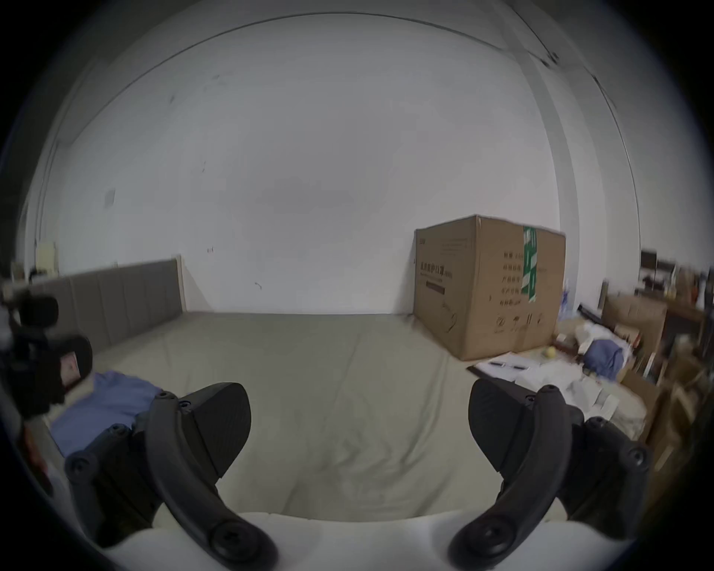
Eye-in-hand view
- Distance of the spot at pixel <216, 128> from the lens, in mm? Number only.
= 959
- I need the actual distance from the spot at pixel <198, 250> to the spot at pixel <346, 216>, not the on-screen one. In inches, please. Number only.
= 38.1
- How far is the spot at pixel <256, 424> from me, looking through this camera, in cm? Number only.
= 36.0
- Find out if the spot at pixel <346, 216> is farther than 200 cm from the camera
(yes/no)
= no
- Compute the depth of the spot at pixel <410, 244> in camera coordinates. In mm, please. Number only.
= 1194
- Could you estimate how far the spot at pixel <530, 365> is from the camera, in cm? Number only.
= 51.8
